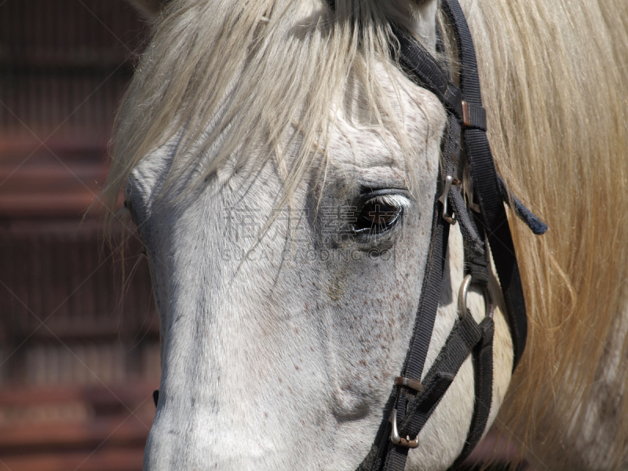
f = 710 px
camera depth of the metal buckle at 445,201: 21.9 inches
the surface at 216,396 or the metal halter ring at 465,293 farther away: The metal halter ring at 465,293
distance camera to the surface at 218,347: 18.9 inches
distance camera to the surface at 213,173: 20.0 inches
